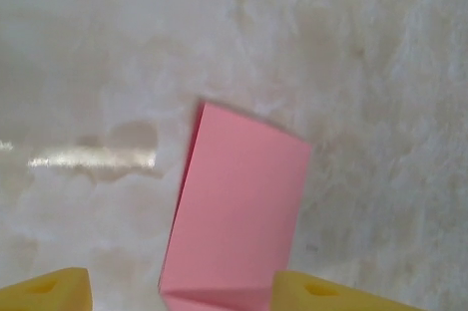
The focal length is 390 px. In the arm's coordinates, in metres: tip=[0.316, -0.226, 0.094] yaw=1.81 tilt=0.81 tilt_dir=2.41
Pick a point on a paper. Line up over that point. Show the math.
Paper: at (245, 171)
Where the gripper would land: (45, 224)
Error right in the picture ≈ 0.116 m
Error up in the picture ≈ 0.014 m
Picture right, in the arm's axes = (cos(yaw), sin(yaw)) = (cos(1.81), sin(1.81)) = (-0.237, 0.972)
Picture up, in the arm's axes = (-sin(yaw), cos(yaw)) = (-0.972, -0.237)
Move = error right · picture right + error up · picture up = 0.116 · (-0.237, 0.972) + 0.014 · (-0.972, -0.237) = (-0.041, 0.109) m
Target = tip + move = (0.316, -0.226) + (-0.041, 0.109) = (0.275, -0.117) m
Distance to move = √((-0.041)² + 0.109²) = 0.116 m
Already lined up (within 0.02 m)? 0.116 ≥ 0.02, so no
